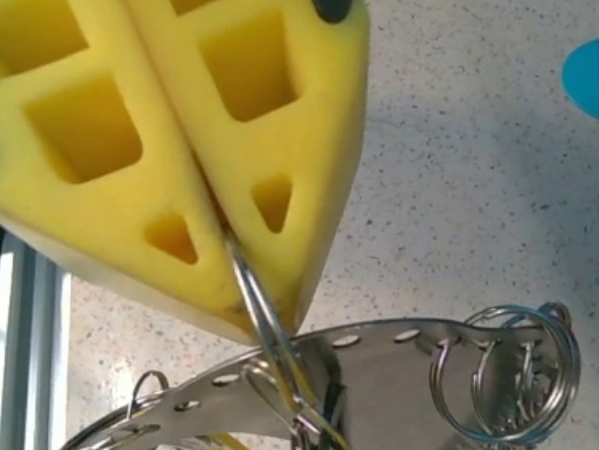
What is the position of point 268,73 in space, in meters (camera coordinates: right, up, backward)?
(-0.004, 0.018, -0.077)

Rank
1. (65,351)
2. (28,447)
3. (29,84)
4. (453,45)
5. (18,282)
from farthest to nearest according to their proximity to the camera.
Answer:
1. (453,45)
2. (18,282)
3. (65,351)
4. (28,447)
5. (29,84)

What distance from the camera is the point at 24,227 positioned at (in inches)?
2.74

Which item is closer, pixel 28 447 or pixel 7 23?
pixel 7 23

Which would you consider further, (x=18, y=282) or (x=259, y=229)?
(x=18, y=282)

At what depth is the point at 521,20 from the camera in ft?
1.503

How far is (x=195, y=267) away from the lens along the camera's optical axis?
0.071 meters

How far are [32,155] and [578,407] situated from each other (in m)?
0.317

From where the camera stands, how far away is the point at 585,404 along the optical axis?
315mm

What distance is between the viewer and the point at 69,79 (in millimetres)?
69

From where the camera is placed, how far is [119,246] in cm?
6.9

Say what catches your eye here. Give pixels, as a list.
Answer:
- thin keyring (278, 359)

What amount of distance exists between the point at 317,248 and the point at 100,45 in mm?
33

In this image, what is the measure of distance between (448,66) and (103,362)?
301 millimetres

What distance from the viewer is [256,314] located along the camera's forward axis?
0.234ft

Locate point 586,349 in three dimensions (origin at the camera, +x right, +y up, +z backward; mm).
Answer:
(153, -66, -329)

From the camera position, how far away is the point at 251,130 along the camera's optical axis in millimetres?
71

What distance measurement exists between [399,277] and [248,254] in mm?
303
